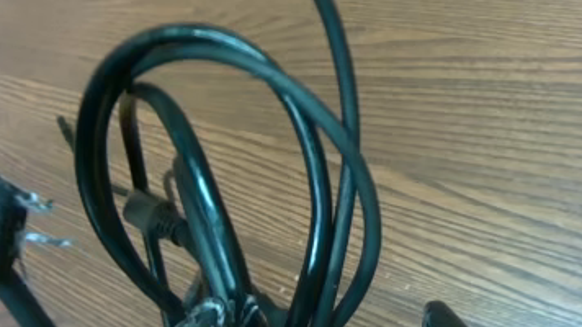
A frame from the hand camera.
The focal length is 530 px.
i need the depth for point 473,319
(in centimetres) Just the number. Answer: 26.4
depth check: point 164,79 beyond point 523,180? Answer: yes
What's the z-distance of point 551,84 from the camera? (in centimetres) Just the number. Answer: 32.2
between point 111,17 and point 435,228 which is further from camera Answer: point 111,17
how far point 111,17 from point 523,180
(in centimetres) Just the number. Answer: 44.8
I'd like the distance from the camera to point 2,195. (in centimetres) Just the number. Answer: 8.7
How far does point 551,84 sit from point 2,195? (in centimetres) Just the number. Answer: 32.1
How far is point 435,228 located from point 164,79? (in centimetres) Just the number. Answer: 27.8
